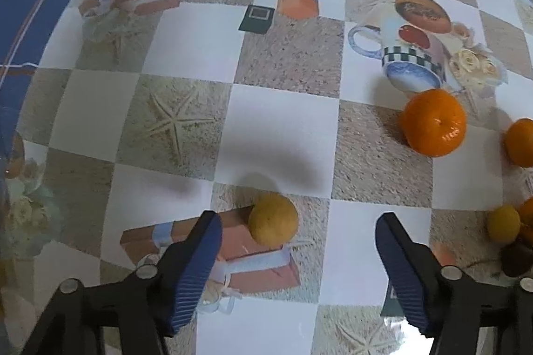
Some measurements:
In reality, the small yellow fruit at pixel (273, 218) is 2.5cm wide.
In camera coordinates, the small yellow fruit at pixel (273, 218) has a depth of 13.2cm.
